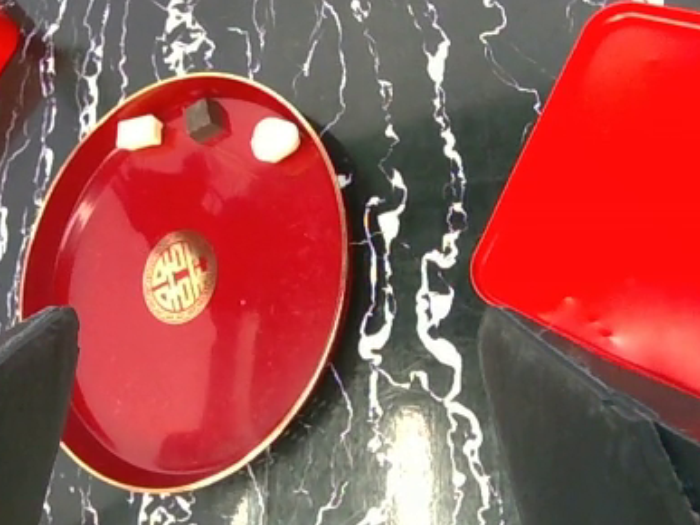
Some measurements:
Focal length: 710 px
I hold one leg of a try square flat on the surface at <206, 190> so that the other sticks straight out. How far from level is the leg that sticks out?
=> 89 degrees.
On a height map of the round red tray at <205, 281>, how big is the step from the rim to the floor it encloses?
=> 2.0cm.
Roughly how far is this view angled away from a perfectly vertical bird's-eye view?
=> 29 degrees.
